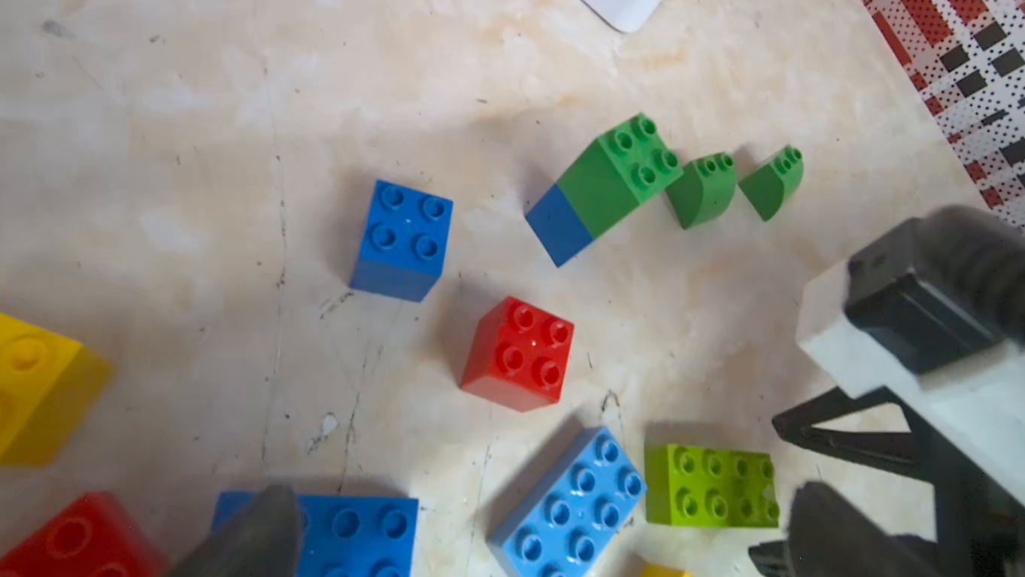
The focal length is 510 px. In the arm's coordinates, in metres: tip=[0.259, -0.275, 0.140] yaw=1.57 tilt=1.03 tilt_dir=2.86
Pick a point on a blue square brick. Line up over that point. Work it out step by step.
Blue square brick: pixel (407, 226)
Going straight down, the gripper lands at: (417, 516)
Error right in the image ~ -0.020 m
Error up in the image ~ 0.093 m
Image right, in the arm's axes = (cos(yaw), sin(yaw)) = (cos(1.57), sin(1.57)) = (0.001, 1.000)
Image up, in the arm's axes = (-sin(yaw), cos(yaw)) = (-1.000, 0.001)
Move = error right * image right + error up * image up = -0.020 * (0.001, 1.000) + 0.093 * (-1.000, 0.001) = (-0.093, -0.020) m
New position = tip + move = (0.259, -0.275) + (-0.093, -0.020) = (0.166, -0.295) m
Distance to move = sqrt((-0.093)**2 + (-0.020)**2) = 0.095 m
Lined up to begin with (within 0.02 m)? 0.095 >= 0.02, so no
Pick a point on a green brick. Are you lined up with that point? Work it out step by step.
Green brick: pixel (708, 489)
Going straight down, the gripper lands at: (417, 516)
Error right in the image ~ 0.134 m
Error up in the image ~ 0.011 m
Image right, in the arm's axes = (cos(yaw), sin(yaw)) = (cos(1.57), sin(1.57)) = (0.001, 1.000)
Image up, in the arm's axes = (-sin(yaw), cos(yaw)) = (-1.000, 0.001)
Move = error right * image right + error up * image up = 0.134 * (0.001, 1.000) + 0.011 * (-1.000, 0.001) = (-0.011, 0.134) m
New position = tip + move = (0.259, -0.275) + (-0.011, 0.134) = (0.248, -0.141) m
Distance to move = sqrt((-0.011)**2 + 0.134**2) = 0.134 m
Lined up (within 0.02 m)? 0.134 >= 0.02, so no
